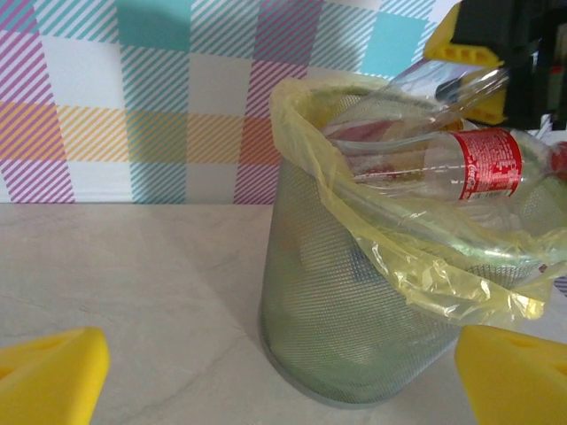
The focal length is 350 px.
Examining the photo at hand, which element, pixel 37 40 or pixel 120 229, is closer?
pixel 37 40

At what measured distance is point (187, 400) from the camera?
14.36 inches

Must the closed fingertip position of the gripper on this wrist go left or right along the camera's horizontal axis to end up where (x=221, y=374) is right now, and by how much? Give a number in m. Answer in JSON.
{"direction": "left", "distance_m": 0.066}

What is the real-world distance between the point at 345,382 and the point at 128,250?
0.347 metres

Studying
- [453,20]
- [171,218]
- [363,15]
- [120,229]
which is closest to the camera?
[453,20]

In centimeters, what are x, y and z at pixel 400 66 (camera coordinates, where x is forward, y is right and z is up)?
(56.4, 20.0, 24.0)

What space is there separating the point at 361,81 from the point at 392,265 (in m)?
0.250

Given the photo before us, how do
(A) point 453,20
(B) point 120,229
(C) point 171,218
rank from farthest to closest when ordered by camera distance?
(C) point 171,218, (B) point 120,229, (A) point 453,20

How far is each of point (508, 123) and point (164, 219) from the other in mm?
482

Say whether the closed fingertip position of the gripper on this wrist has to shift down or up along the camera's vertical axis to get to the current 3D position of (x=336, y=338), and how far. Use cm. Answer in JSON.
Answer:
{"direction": "down", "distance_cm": 7.7}

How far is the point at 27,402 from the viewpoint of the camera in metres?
0.066

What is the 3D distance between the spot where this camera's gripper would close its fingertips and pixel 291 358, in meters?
0.306

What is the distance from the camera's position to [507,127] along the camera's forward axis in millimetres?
287

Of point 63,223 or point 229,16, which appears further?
point 63,223

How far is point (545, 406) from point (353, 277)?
19.6cm

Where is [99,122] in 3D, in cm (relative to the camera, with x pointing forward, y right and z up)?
(49.6, -25.7, 13.1)

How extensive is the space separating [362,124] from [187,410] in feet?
1.112

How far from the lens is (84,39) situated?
427mm

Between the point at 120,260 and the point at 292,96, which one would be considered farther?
the point at 120,260

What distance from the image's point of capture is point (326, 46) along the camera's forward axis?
0.512 m

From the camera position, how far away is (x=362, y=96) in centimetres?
38.9

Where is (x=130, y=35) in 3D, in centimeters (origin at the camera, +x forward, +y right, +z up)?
(43.8, -18.8, 22.6)

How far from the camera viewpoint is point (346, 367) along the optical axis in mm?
333

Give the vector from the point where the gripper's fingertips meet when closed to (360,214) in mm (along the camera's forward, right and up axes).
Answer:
(124, 50, 35)

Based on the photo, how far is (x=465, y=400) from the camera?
0.424 metres

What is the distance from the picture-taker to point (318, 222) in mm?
263

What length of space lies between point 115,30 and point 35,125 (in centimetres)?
17.6
